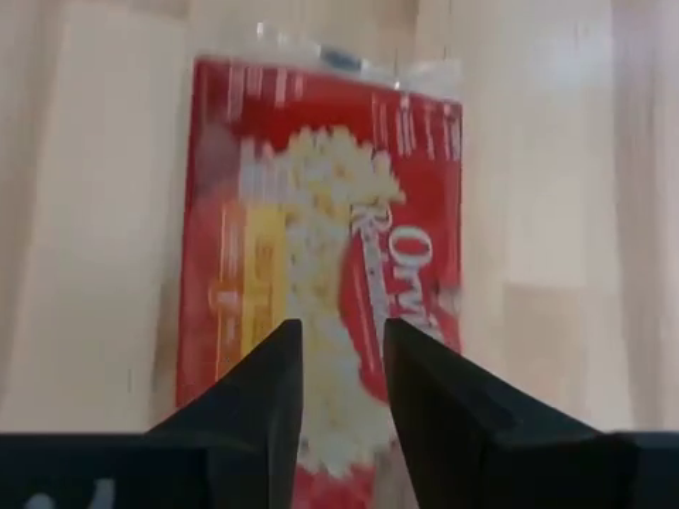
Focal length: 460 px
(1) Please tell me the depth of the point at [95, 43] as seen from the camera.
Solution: approx. 6 inches
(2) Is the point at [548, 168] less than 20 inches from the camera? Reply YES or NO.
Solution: YES
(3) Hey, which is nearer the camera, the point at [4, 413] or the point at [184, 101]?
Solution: the point at [4, 413]
